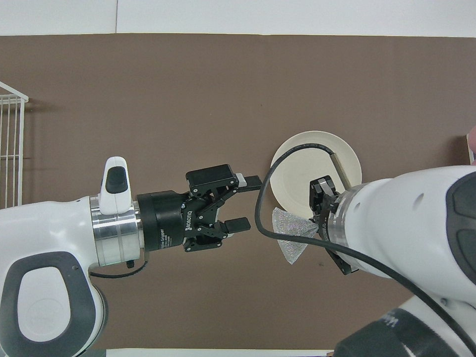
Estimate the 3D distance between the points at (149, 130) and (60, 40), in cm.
34.7
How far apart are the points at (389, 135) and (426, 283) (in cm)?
73.0
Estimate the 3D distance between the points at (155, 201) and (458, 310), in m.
0.331
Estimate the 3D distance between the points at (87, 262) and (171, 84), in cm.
61.2
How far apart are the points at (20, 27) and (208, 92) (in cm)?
54.3
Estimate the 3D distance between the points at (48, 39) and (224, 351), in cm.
92.8
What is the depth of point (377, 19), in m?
0.912
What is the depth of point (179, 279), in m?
0.828
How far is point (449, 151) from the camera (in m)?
0.870
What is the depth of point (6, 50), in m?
0.907
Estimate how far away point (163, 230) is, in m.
0.416
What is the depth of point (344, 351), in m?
0.235
